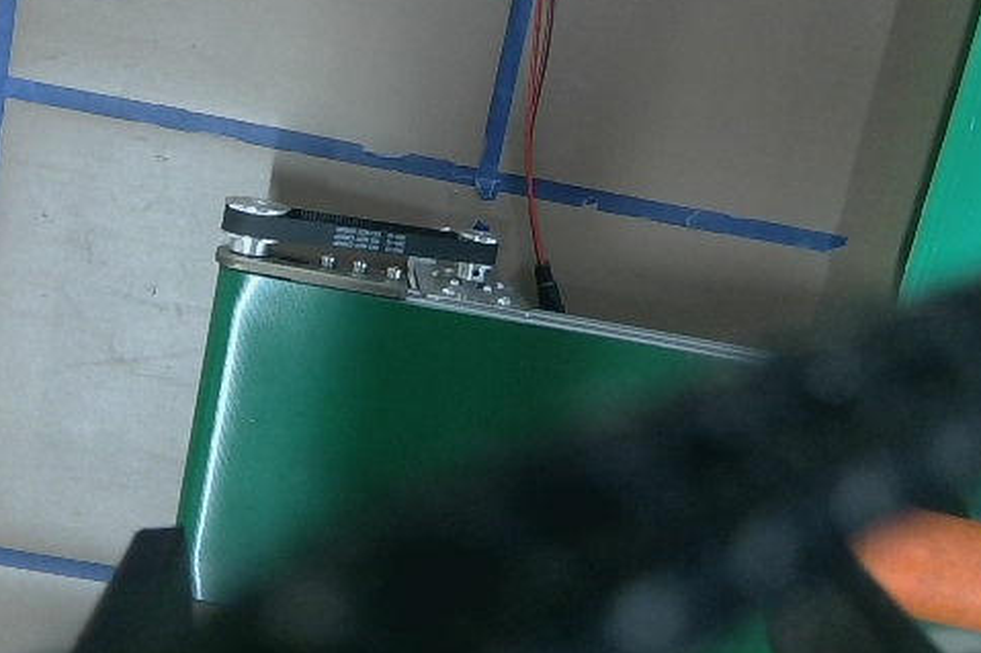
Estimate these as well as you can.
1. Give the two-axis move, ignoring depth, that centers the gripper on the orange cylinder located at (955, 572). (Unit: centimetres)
right: 21.7, then down: 12.0
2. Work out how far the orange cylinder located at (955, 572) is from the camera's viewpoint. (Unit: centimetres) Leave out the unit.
39.0
